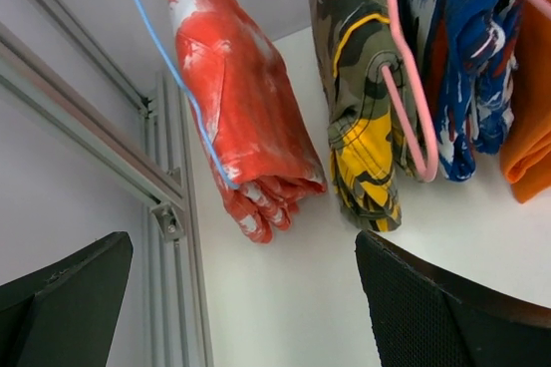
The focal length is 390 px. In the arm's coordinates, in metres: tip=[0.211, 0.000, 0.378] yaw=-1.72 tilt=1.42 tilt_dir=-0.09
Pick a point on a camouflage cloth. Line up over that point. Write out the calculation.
Camouflage cloth: at (355, 45)
Going straight down, the gripper lands at: (357, 361)
Offset right in the picture ≈ 0.058 m
Offset up in the picture ≈ 0.163 m
Picture right, in the arm's axes = (cos(yaw), sin(yaw)) = (cos(-1.72), sin(-1.72)) = (-0.149, -0.989)
Picture up, in the arm's axes = (-sin(yaw), cos(yaw)) = (0.989, -0.149)
Move = offset right * picture right + offset up * picture up = 0.058 * (-0.149, -0.989) + 0.163 * (0.989, -0.149) = (0.153, -0.082) m
Goal = tip + move = (0.211, 0.000) + (0.153, -0.082) = (0.364, -0.082) m
Distance to move = sqrt(0.153^2 + (-0.082)^2) = 0.174 m
Lined up before moving (within 0.02 m)? 0.174 >= 0.02, so no
